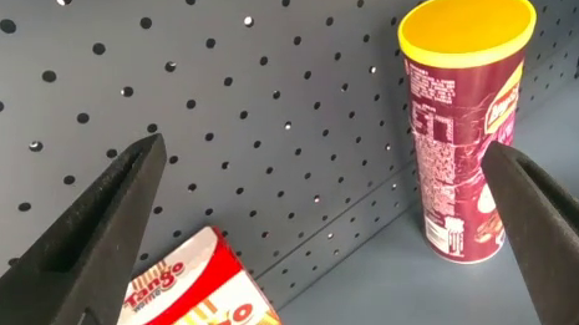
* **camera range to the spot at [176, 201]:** 11 in
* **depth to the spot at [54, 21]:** 7 in
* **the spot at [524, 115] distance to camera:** 17 in
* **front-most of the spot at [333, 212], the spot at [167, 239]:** the spot at [167, 239]
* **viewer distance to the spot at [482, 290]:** 13 in
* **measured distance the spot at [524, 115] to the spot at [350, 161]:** 9 in
